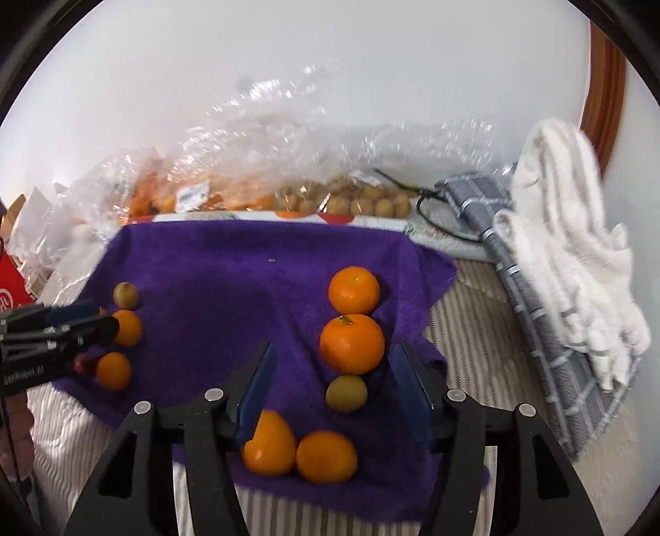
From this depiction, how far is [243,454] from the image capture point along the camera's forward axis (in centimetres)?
11.0

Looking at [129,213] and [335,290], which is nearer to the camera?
[335,290]

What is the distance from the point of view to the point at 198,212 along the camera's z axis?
258 millimetres

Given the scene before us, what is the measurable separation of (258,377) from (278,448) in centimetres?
6.0

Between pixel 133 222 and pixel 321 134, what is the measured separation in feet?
0.86

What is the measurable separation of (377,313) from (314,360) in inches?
2.32

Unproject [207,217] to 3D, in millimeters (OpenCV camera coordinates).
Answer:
(-135, -66, 239)

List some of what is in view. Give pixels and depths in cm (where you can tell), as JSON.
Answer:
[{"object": "yellow-green fruit", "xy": [347, 393], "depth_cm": 14.3}, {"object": "grey checked cloth", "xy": [516, 272], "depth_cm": 17.2}, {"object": "purple towel", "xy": [248, 280], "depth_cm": 22.1}, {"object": "white towel", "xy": [569, 231]}, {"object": "red box", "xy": [10, 289]}]

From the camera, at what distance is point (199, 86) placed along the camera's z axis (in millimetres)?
245

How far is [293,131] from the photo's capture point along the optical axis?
0.861 ft

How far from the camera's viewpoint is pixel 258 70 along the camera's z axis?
23.0 cm

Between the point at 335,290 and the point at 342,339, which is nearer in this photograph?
the point at 342,339

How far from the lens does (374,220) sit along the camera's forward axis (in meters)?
0.24

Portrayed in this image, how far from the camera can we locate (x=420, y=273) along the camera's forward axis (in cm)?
19.0

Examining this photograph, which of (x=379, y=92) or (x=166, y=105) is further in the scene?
(x=166, y=105)

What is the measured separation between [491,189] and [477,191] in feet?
0.07

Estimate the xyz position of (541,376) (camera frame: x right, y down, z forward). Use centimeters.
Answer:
(17.0, 8.0, 14.6)

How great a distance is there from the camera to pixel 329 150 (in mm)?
253
